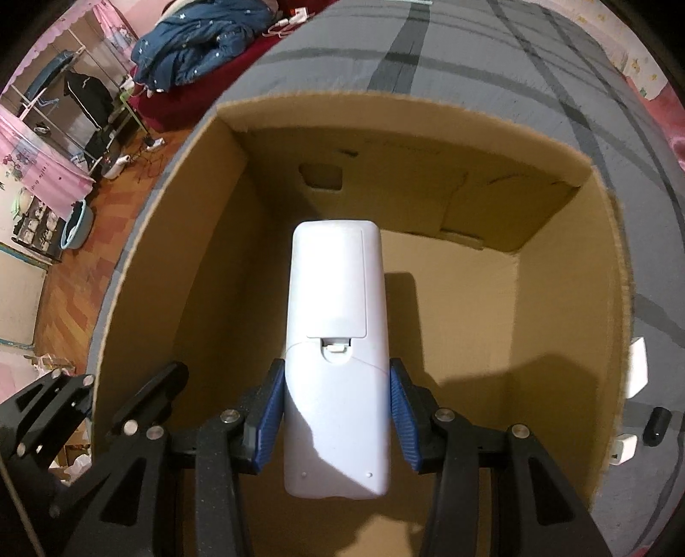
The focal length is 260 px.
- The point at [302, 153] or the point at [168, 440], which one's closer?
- The point at [168, 440]
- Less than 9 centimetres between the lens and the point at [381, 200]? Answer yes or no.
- No
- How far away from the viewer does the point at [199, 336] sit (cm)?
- 14.4 centimetres
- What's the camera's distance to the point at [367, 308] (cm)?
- 11.1 centimetres
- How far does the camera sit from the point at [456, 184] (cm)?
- 13.3 centimetres
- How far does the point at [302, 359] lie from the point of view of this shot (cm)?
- 10.4 centimetres
